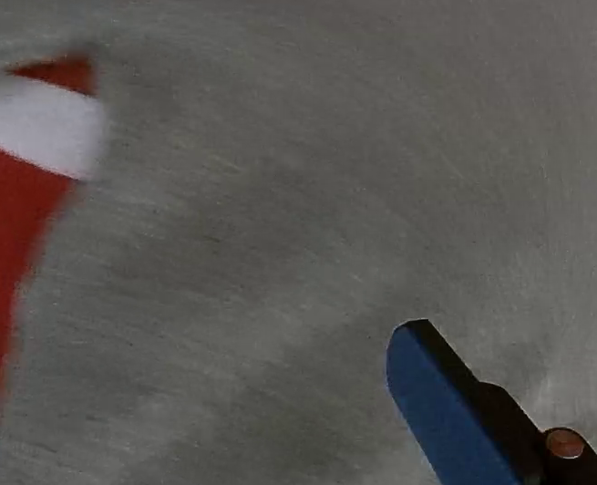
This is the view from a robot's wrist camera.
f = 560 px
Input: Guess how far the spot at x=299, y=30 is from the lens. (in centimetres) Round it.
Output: I'd estimate 17 cm.
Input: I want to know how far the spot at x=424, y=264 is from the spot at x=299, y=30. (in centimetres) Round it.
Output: ~9 cm
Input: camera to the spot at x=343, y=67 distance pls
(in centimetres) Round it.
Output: It's 18 cm away.
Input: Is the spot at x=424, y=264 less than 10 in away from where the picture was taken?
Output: yes
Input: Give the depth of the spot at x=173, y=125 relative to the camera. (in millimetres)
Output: 158 mm, roughly.
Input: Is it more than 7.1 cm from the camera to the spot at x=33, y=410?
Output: yes
